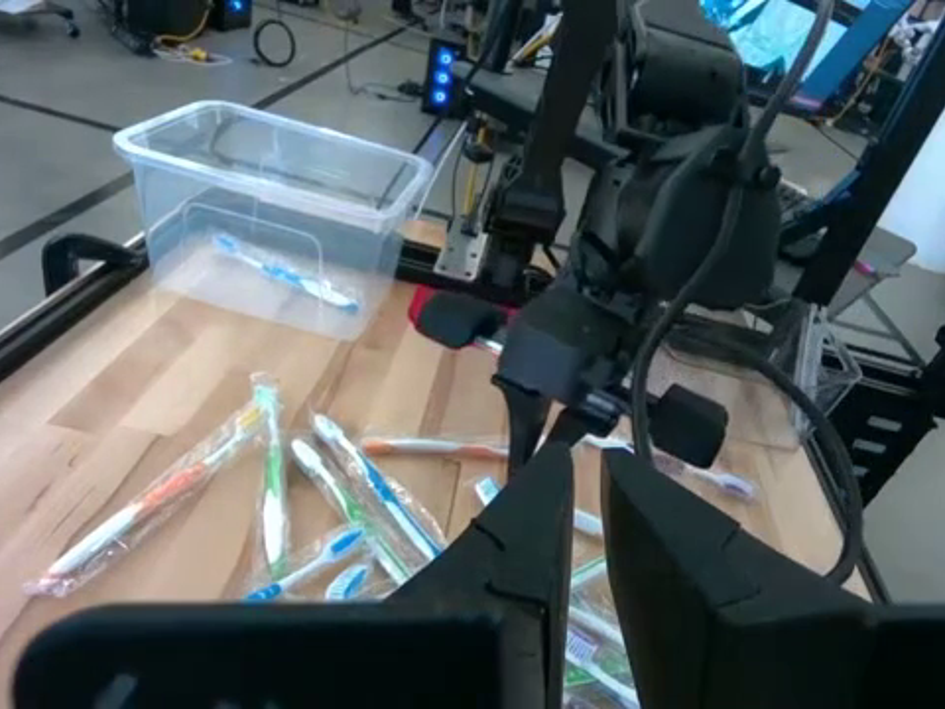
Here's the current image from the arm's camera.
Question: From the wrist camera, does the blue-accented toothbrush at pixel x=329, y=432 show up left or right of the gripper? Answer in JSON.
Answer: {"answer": "left"}

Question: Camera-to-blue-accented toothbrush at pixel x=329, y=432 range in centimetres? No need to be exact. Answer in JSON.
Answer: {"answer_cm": 51}

